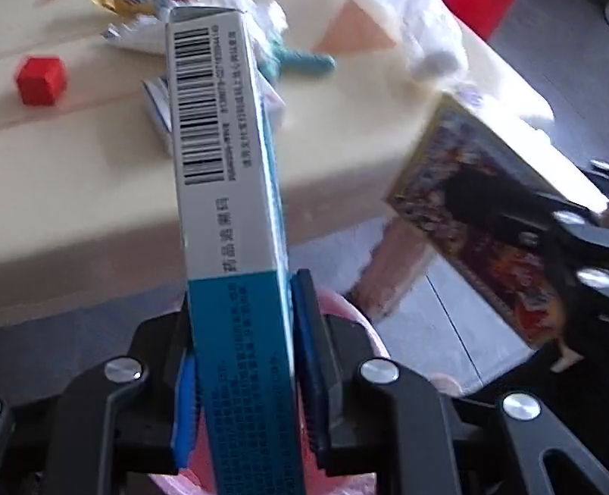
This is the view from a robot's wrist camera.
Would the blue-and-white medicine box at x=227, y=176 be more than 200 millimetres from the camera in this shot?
No
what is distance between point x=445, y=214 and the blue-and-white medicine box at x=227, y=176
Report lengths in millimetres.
approx 100 millimetres
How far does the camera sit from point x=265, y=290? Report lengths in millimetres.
That's 88 millimetres.
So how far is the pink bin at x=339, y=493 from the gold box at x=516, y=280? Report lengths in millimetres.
The distance is about 313 millimetres.
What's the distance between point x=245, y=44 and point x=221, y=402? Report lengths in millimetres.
Looks like 74 millimetres.
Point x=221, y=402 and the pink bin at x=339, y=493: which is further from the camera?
The pink bin at x=339, y=493 sits farther back.
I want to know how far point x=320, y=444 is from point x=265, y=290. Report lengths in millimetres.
~31 millimetres
